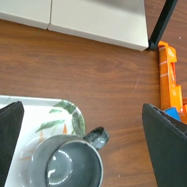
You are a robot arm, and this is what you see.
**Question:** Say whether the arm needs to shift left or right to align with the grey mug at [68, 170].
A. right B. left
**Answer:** B. left

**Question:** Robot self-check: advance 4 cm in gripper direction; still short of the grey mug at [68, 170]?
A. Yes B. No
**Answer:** B. No

